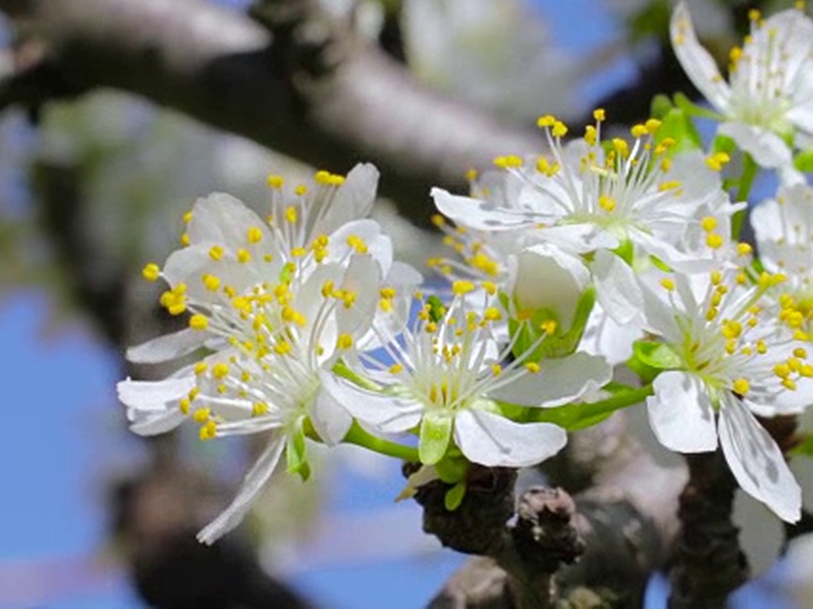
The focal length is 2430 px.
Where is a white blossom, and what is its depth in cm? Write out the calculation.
Position in the image: (263, 318)
Edges: (198, 535), (362, 166)
Size in the image = √((362 - 198)² + (535 - 166)²) = 404 px
Real size ≈ 2.9 cm
Distance from the camera = focal length · real size / size in the image = 2430 · 2.9 / 404 = 17.4 cm
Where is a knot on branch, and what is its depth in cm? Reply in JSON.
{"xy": [471, 512], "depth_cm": 16.7}
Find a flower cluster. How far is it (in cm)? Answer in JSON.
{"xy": [591, 290], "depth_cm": 16.9}
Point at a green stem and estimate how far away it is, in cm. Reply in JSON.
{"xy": [589, 408], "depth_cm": 17.0}
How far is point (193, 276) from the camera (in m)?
0.18
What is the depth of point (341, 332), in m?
0.17
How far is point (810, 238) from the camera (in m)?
0.19
